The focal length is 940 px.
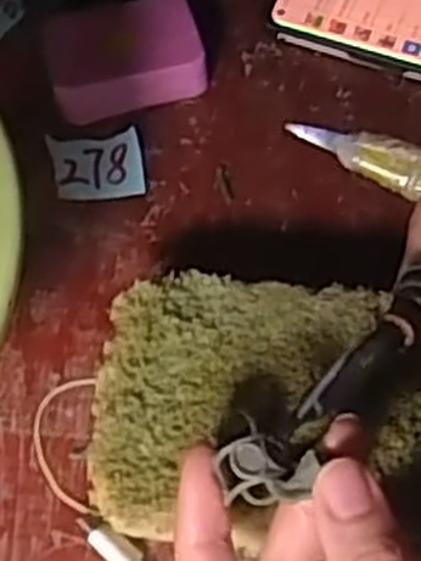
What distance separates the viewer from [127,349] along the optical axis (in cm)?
34.1

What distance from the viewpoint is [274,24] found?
451 millimetres

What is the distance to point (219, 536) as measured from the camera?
0.274 m

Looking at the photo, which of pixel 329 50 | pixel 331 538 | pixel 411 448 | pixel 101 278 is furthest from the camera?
pixel 329 50

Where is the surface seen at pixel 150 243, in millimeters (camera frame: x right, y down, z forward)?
(-26, -16, 408)

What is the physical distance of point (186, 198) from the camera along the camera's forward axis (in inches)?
16.38

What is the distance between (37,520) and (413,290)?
0.544 ft

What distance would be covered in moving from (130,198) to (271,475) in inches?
7.24

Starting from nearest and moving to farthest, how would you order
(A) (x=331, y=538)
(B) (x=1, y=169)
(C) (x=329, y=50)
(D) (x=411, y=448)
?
(A) (x=331, y=538), (B) (x=1, y=169), (D) (x=411, y=448), (C) (x=329, y=50)

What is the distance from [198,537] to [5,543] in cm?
10.9

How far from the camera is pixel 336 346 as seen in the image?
336 mm

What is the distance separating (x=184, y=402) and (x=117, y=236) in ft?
0.348

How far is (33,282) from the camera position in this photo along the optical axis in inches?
15.61

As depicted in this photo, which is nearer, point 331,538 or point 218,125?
point 331,538

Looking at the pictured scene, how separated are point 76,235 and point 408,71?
17.5 centimetres

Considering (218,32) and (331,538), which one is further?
(218,32)

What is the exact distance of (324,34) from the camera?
44.8cm

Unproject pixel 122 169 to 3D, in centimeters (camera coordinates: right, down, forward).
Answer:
(-4.0, -5.0, 42.4)

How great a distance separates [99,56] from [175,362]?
0.528 ft

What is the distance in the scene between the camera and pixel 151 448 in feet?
1.055

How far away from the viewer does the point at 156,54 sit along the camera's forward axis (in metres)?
0.421

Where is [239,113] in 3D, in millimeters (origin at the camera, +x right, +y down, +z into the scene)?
(14, -79, 438)

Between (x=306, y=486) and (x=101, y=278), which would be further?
(x=101, y=278)
